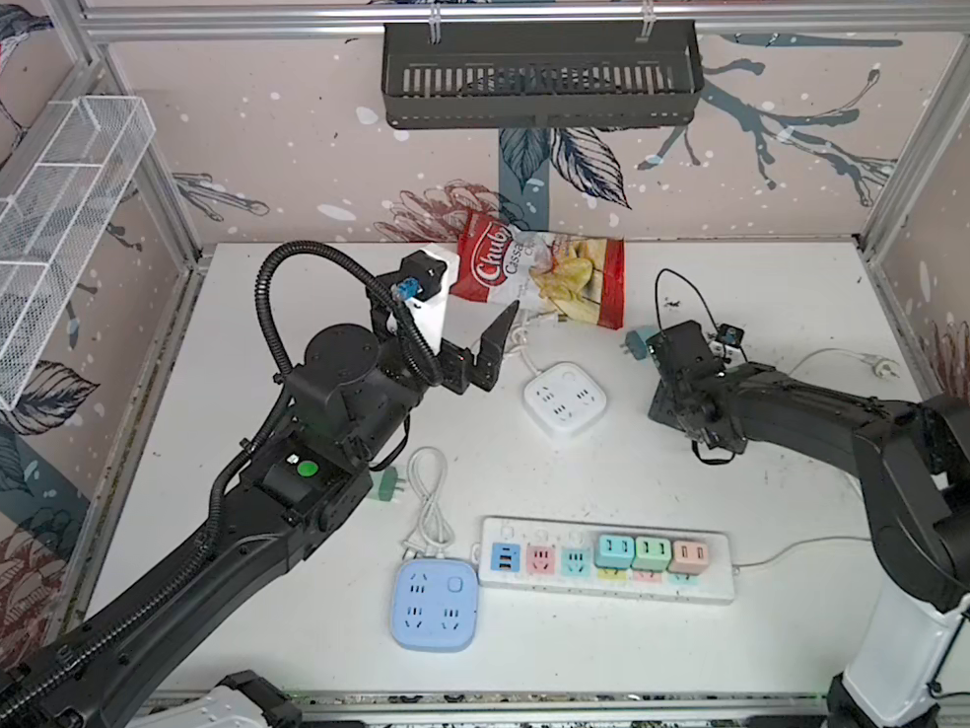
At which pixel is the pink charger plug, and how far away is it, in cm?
(690, 556), 81.8 cm
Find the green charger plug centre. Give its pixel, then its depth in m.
(652, 554), 0.820 m
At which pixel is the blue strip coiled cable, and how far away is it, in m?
(435, 530), 0.903 m
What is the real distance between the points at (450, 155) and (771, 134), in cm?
50.4
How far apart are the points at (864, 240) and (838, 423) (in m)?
0.805
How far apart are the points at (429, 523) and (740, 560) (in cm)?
39.0
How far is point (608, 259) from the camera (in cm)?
117.5
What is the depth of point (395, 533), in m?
0.907
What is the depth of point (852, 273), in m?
1.194
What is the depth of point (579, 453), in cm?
98.9
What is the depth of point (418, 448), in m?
0.978
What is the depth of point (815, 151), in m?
1.140
